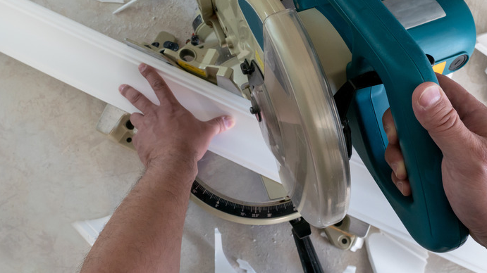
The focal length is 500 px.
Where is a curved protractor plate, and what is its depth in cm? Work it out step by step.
Pixel: (239, 193)
Opposite edges: (196, 176), (298, 217)
Span in the image = sqrt((298 - 196)^2 + (217 - 176)^2) = 110 px
Actual span ≈ 16.6 cm
Distance from the camera = focal length * actual span / span in the image = 500 * 16.6 / 110 = 75.5 cm
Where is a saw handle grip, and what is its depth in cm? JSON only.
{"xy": [397, 82], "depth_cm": 48.0}
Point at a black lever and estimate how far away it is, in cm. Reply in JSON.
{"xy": [307, 253], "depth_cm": 75.0}
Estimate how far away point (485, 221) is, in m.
0.51
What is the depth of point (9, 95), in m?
0.85
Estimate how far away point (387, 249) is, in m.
0.78
